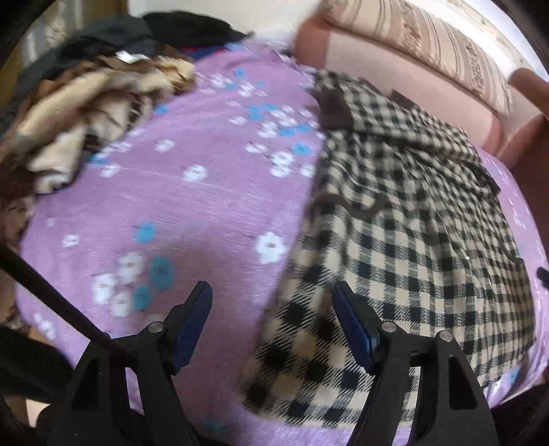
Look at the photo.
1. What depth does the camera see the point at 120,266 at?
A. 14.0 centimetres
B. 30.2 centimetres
A. 14.0 centimetres
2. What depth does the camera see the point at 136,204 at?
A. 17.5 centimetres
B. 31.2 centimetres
A. 17.5 centimetres
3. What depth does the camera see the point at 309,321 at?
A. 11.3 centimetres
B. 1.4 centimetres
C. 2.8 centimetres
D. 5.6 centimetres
A. 11.3 centimetres
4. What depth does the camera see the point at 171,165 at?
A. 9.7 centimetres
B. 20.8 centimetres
B. 20.8 centimetres
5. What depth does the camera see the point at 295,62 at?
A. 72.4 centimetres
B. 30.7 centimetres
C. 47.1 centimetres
C. 47.1 centimetres
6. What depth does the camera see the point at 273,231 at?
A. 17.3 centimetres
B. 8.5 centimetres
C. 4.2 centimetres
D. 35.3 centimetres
A. 17.3 centimetres
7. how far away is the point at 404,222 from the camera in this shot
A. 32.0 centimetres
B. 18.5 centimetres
B. 18.5 centimetres
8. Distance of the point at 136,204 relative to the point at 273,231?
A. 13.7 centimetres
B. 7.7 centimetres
A. 13.7 centimetres
